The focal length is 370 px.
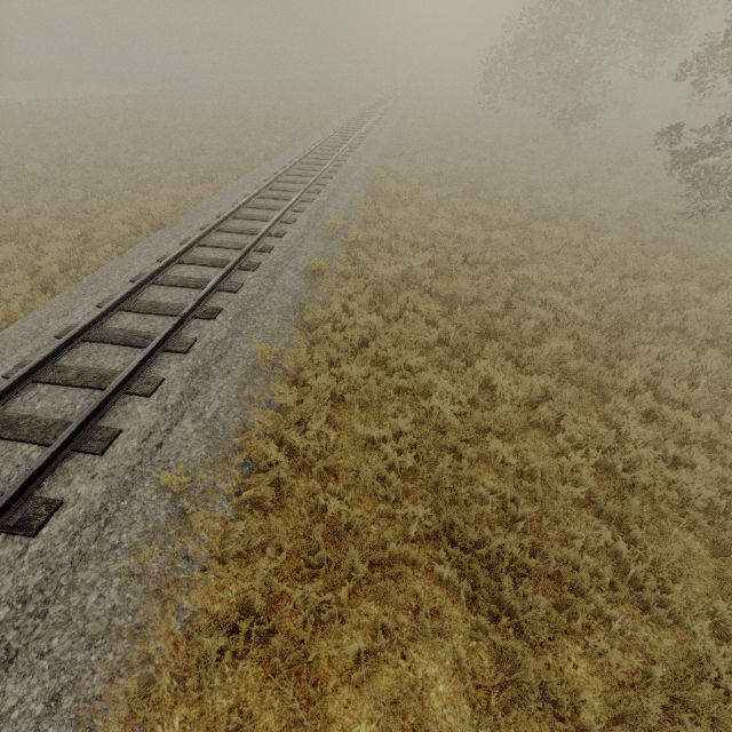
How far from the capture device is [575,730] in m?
3.49

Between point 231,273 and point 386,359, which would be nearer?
point 386,359

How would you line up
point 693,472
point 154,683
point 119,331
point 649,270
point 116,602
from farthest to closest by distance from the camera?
point 649,270
point 119,331
point 693,472
point 116,602
point 154,683

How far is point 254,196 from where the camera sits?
12.9 m

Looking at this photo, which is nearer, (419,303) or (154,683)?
(154,683)

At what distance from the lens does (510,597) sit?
160 inches

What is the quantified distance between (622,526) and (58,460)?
743cm

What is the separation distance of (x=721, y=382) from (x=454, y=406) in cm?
566

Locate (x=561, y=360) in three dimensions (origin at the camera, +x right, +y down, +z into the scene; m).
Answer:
(3.64, -0.10, 6.84)

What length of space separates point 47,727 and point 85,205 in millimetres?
15466

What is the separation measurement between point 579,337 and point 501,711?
23.2 feet

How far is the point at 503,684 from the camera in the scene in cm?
375

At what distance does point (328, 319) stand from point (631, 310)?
6.81 metres

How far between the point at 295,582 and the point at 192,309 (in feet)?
17.7

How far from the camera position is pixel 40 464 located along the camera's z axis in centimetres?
444

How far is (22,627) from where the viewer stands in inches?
137

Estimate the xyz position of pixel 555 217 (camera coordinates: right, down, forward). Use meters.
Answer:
(7.01, -5.48, 13.55)

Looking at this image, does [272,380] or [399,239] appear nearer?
[272,380]

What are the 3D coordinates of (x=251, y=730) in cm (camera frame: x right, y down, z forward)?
(-104, 329, 330)

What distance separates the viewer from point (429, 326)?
26.1 ft

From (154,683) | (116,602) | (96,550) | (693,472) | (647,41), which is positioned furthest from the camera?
(647,41)

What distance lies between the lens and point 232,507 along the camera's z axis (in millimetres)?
4801

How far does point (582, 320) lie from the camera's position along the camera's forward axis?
856cm
